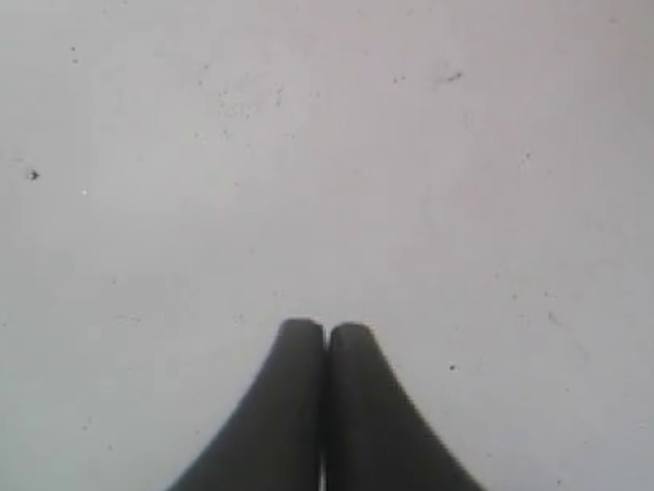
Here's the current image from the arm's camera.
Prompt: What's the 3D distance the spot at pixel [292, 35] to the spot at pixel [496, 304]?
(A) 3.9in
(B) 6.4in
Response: (B)

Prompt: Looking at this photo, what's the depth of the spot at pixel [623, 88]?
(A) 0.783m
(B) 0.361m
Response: (B)

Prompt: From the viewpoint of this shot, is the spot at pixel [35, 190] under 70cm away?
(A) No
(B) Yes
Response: (B)

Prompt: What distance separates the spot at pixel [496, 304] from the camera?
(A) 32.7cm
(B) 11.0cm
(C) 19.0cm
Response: (A)

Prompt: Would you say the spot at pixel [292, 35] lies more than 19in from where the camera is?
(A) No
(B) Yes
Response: (A)

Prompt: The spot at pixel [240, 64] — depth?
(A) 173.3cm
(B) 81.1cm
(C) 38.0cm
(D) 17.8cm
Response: (C)

